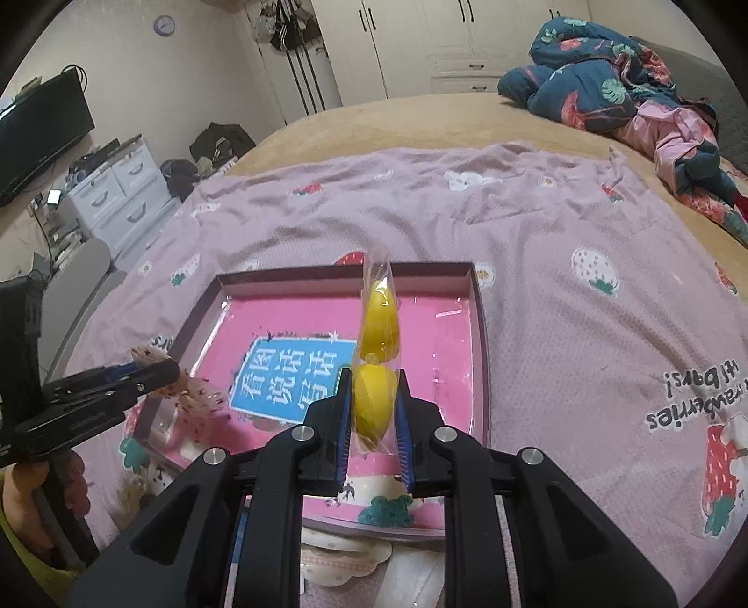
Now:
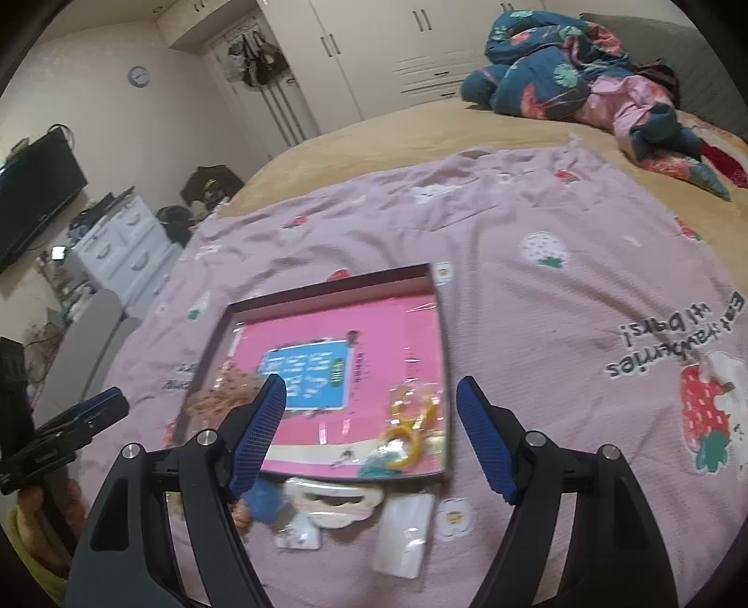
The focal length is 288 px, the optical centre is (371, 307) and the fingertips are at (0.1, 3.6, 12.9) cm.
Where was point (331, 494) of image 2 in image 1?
[326, 546]
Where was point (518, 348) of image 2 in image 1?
[564, 384]
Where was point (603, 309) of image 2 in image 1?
[651, 352]
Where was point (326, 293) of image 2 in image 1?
[337, 277]
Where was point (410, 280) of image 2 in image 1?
[444, 279]
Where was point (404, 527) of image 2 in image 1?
[413, 589]
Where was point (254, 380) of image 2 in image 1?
[237, 372]
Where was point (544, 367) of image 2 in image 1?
[590, 411]
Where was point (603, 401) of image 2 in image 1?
[640, 457]
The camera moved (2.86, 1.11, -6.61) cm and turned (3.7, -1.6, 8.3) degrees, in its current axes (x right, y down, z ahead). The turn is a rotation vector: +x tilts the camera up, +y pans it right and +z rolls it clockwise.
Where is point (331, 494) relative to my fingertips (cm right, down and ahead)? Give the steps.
In image 1: (326, 546)
Lens distortion: too large to triangulate
Depth ≈ 18.4 cm
Right of the camera ≈ -3.0 cm
Down from the camera ≈ 14.2 cm
Offset = (right, down, depth) - fingertips = (-3.0, 14.2, 18.4) - (0.1, 3.6, 12.9) = (-3.1, 10.6, 5.5) cm
Between the fingers? no
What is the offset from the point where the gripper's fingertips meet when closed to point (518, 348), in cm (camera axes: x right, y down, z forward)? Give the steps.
In image 1: (564, 384)
Lens distortion: too large to triangulate
Depth ≈ 24.1 cm
Right of the camera ≈ 13.7 cm
Down from the camera ≈ 3.8 cm
Offset = (right, down, depth) - fingertips = (13.7, 3.8, 24.1) - (0.1, 3.6, 12.9) = (13.6, 0.2, 11.2) cm
Between the fingers? no
